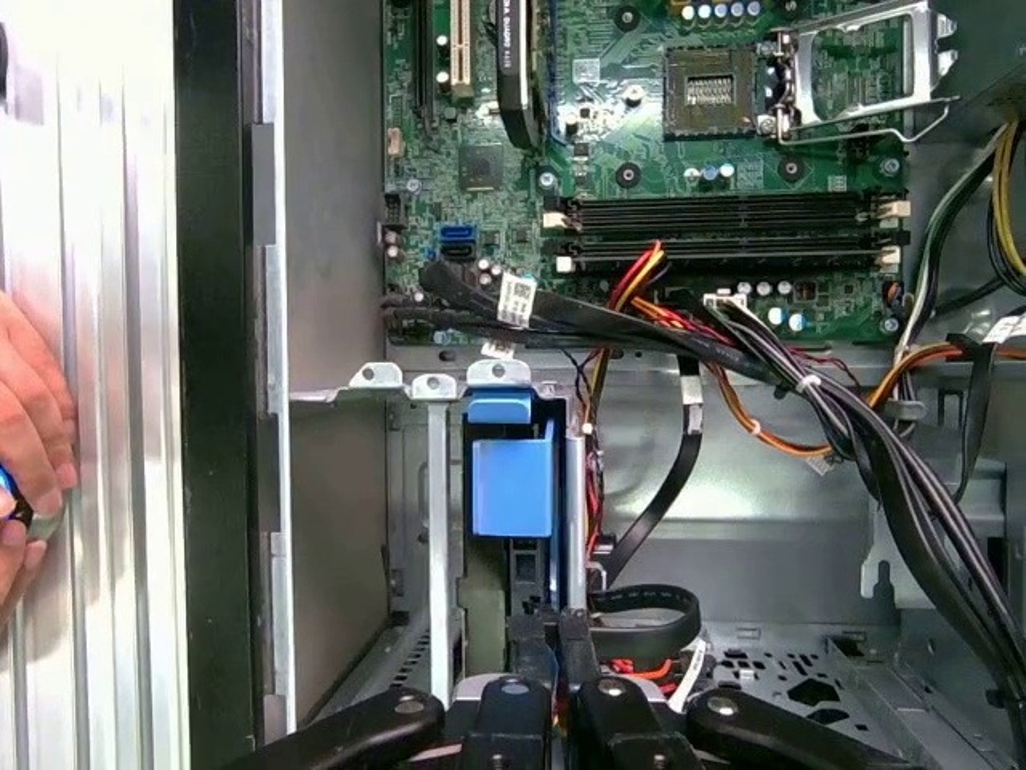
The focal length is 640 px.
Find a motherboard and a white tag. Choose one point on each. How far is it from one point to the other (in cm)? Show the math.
Motherboard: pixel (568, 135), depth ≈ 30.4 cm
White tag: pixel (518, 289), depth ≈ 23.4 cm
Difference across the image ≈ 8.9 cm
Depth difference = 30.4 - 23.4 = 7.0 cm
Total distance = √(difference across the image² + depth difference²) = √(8.9² + 7.0²) = 11.3 cm
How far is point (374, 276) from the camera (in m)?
0.303
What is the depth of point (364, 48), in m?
0.291
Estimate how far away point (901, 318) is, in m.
0.285
